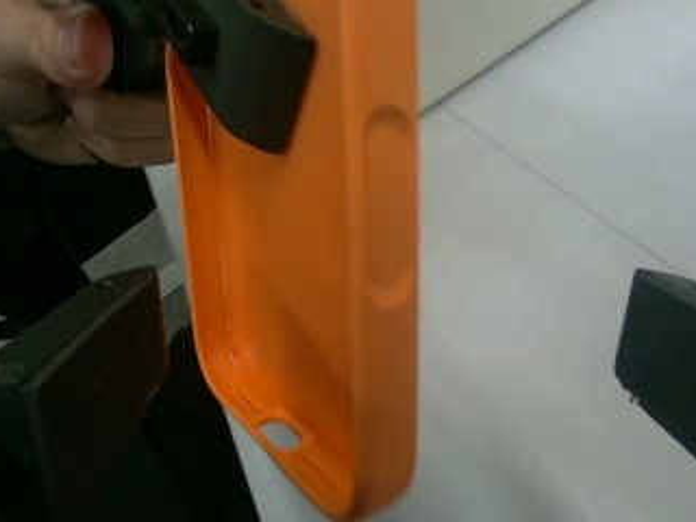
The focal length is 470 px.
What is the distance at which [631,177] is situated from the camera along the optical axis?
0.221 metres

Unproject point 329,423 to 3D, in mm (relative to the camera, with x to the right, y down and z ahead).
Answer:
(-3, 28, 81)

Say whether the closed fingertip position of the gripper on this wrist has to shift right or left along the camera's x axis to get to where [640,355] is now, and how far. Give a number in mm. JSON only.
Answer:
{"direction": "right", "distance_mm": 53}

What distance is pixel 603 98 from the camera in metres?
0.252

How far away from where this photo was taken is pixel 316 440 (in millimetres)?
85

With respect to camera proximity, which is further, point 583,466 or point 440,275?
point 440,275

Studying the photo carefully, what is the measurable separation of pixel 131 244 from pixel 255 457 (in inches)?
57.79

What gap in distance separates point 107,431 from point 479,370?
155 mm

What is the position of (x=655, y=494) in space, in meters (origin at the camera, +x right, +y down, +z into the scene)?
(0.102, 0.077, 0.156)

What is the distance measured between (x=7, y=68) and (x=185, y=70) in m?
0.096

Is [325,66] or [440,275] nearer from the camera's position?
[325,66]

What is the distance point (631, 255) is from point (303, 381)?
174mm

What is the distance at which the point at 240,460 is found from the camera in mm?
226

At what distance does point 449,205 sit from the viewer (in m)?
0.255

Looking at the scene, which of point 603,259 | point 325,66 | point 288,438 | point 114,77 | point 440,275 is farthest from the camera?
point 440,275

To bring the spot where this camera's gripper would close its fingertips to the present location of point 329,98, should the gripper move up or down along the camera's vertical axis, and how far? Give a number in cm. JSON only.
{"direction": "up", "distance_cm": 2.9}

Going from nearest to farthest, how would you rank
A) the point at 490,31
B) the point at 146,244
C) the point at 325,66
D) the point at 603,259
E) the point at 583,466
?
the point at 325,66, the point at 583,466, the point at 603,259, the point at 490,31, the point at 146,244

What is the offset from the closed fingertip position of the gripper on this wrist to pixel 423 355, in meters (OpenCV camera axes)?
(0.026, 0.036, 0.102)

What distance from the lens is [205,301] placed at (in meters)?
0.107

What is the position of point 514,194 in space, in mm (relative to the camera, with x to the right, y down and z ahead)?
(85, -34, 241)

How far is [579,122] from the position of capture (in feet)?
0.819

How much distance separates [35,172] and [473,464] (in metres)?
0.229

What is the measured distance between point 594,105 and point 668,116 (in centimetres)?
3.5

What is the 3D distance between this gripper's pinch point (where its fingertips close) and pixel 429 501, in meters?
0.112

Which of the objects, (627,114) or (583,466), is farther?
(627,114)

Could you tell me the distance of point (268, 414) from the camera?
0.310 feet

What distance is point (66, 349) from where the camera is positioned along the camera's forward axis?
0.073 metres
